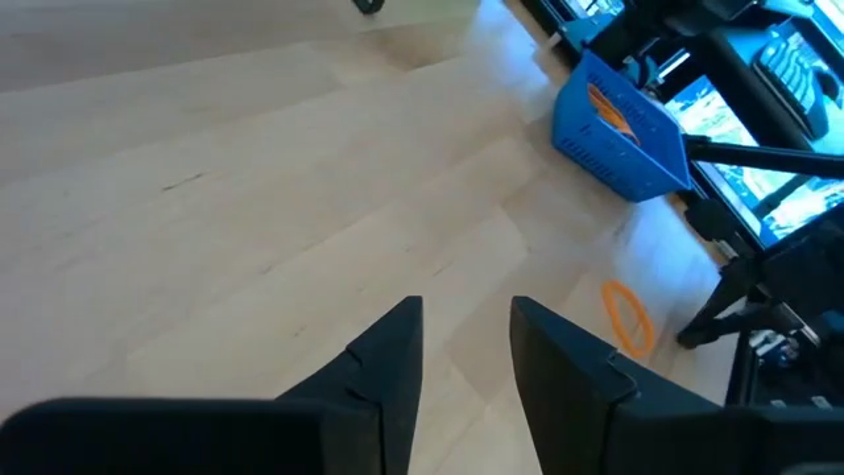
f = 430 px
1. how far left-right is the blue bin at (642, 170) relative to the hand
Right 20.8 centimetres.
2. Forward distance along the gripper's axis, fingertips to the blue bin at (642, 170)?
33.3 centimetres.
